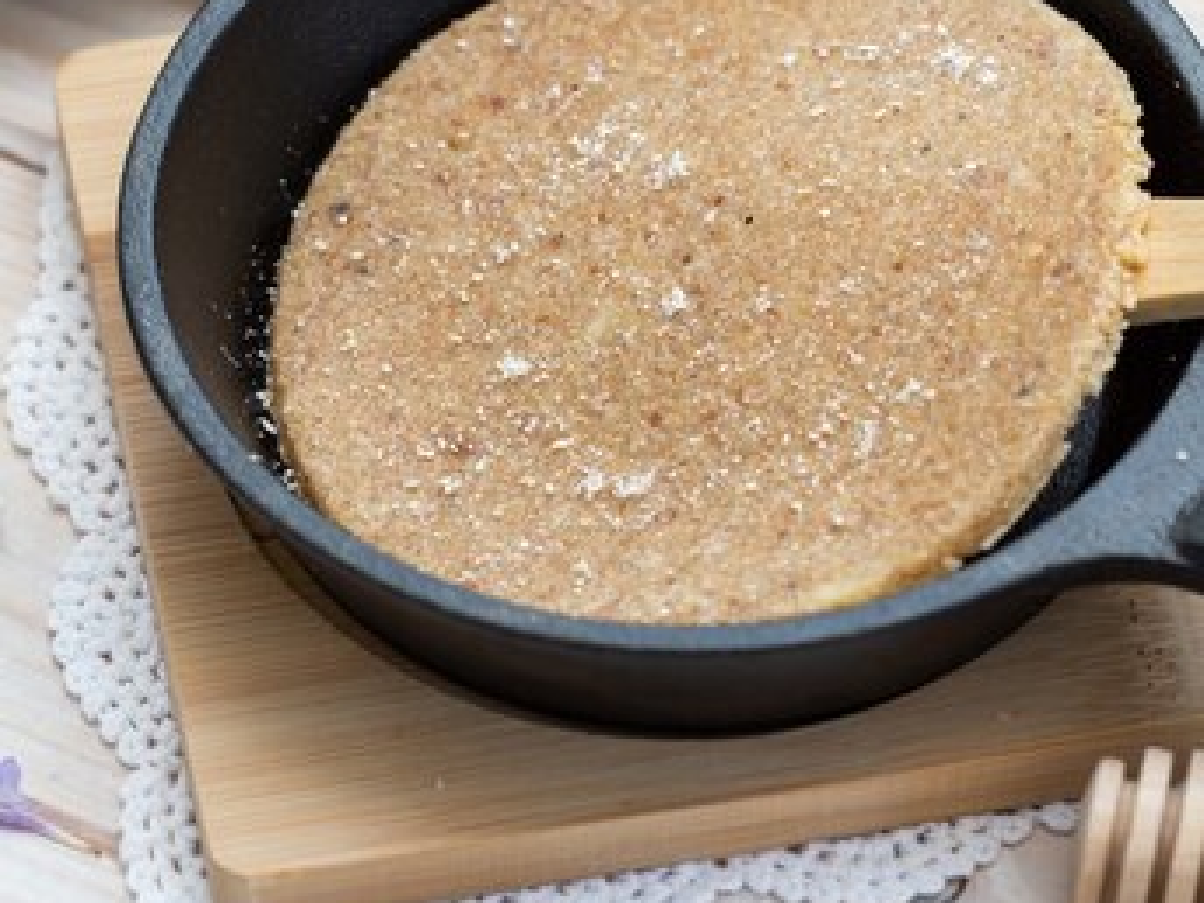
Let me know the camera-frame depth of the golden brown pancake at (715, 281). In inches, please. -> 28.2 inches
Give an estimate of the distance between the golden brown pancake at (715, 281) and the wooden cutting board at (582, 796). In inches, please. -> 3.1 inches
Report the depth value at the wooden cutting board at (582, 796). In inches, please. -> 27.5 inches
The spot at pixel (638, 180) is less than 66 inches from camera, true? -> yes
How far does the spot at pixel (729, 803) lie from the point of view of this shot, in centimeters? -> 69.8 centimeters
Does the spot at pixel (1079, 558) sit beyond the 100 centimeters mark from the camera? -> no
